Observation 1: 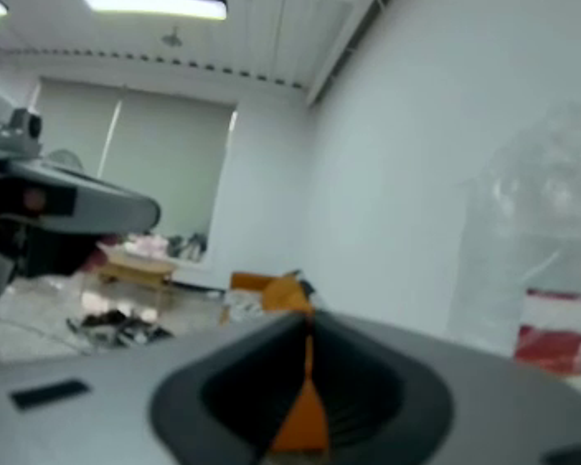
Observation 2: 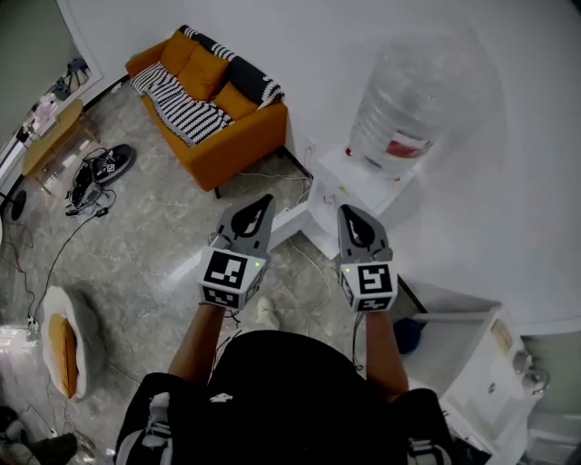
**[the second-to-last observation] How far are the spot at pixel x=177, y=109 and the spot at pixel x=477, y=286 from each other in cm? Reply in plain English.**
From the spot at pixel x=177, y=109 to the spot at pixel x=477, y=286 it is 401 cm.

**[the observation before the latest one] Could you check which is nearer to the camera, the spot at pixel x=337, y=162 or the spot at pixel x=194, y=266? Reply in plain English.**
Looking at the spot at pixel x=337, y=162 and the spot at pixel x=194, y=266, what sits nearer the lens is the spot at pixel x=337, y=162.

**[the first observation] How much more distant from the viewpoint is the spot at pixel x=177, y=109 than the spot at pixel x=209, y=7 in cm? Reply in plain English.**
The spot at pixel x=177, y=109 is farther from the camera than the spot at pixel x=209, y=7 by 194 cm.

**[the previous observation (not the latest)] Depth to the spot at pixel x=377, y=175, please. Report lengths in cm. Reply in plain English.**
The z-distance from the camera to the spot at pixel x=377, y=175 is 123 cm.

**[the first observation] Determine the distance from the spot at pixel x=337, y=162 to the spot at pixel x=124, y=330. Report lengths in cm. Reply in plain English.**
Taking depth into account, the spot at pixel x=337, y=162 and the spot at pixel x=124, y=330 are 218 cm apart.

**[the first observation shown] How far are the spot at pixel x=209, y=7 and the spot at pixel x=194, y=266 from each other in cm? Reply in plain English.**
The spot at pixel x=209, y=7 and the spot at pixel x=194, y=266 are 299 cm apart.

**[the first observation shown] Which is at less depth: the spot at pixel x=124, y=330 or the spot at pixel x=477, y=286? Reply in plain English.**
In the comparison between the spot at pixel x=124, y=330 and the spot at pixel x=477, y=286, the closer to the camera is the spot at pixel x=477, y=286.

